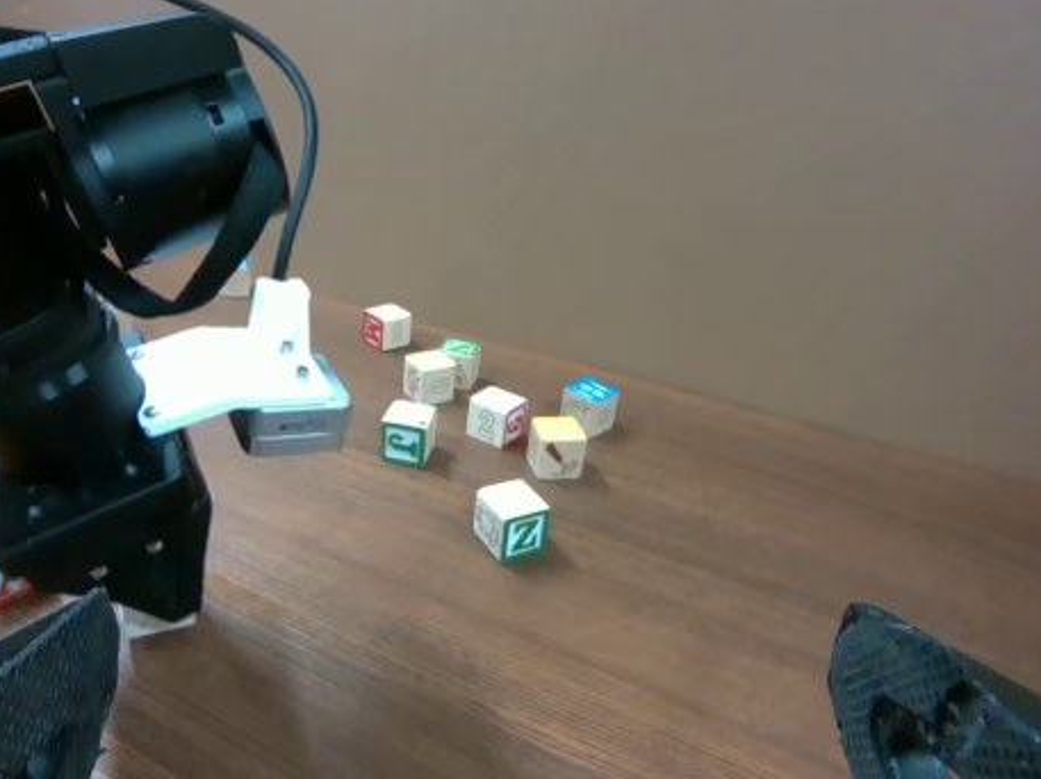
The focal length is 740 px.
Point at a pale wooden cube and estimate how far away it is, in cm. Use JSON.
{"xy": [511, 515], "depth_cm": 39.0}
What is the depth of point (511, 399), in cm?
51.0
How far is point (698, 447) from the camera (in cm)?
53.8
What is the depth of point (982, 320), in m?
0.52
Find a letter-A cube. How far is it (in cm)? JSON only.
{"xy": [383, 320], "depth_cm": 62.8}
